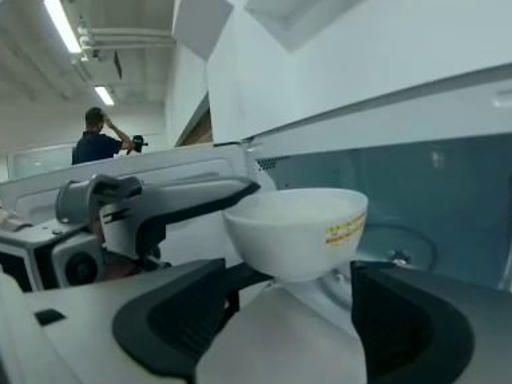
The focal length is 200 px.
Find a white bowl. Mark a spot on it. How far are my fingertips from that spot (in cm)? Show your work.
Where the fingertips would meet: at (273, 259), depth ≈ 10.7 cm
White bowl: at (297, 234), depth ≈ 9.4 cm
Ahead = object depth - fingertip depth = 9.4 - 10.7 = -1.3 cm
Right of the fingertips ≈ 1.3 cm
Down from the fingertips ≈ -1.9 cm
Straight-line distance = √(ahead² + right² + down²) = √((-1.3)² + 1.3² + (-1.9)²) = 2.6 cm
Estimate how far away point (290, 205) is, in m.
0.156
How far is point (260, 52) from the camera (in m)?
0.558
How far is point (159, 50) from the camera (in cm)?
256.2
